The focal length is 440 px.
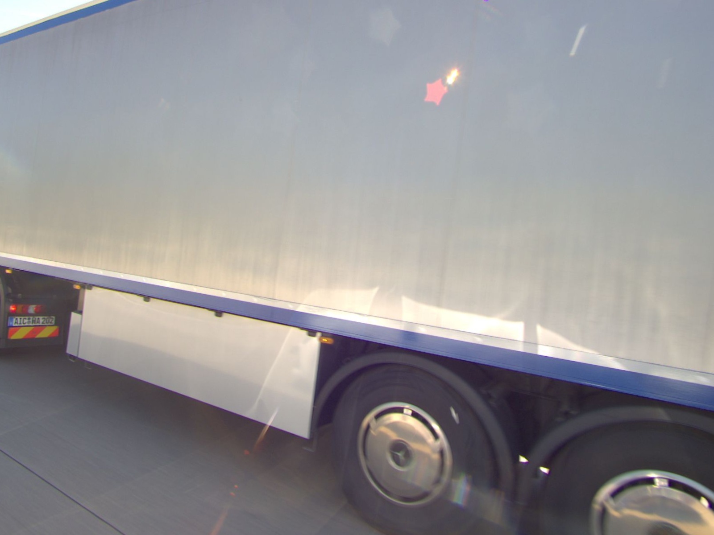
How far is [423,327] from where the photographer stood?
99.1 inches

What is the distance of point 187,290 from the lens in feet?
11.4

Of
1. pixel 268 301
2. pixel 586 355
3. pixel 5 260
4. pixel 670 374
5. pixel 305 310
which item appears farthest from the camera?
pixel 5 260

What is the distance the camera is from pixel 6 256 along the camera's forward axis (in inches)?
208

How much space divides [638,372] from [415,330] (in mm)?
1073

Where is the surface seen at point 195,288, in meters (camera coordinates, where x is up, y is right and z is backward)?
(-0.16, -1.29, -3.46)

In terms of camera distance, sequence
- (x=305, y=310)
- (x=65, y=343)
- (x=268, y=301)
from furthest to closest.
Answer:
(x=65, y=343)
(x=268, y=301)
(x=305, y=310)

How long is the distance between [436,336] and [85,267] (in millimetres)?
3597

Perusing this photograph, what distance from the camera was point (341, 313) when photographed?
2.81 m

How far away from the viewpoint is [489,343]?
7.54 ft

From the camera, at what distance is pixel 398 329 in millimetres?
2605

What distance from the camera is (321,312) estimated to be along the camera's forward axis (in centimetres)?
287

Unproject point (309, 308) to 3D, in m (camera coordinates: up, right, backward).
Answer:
(-0.27, -0.33, -2.95)

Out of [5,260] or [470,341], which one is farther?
[5,260]

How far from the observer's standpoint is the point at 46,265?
14.8 feet

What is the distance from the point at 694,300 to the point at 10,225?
22.2 ft

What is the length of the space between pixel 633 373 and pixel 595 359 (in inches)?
6.2

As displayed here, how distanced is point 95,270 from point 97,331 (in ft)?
3.66

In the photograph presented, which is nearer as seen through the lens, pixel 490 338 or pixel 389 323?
pixel 490 338

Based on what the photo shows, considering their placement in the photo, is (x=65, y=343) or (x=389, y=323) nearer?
(x=389, y=323)

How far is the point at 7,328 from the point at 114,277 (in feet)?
6.96

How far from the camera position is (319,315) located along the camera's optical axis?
2879mm

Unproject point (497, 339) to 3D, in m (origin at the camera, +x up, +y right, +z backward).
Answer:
(-0.36, 0.73, -2.32)
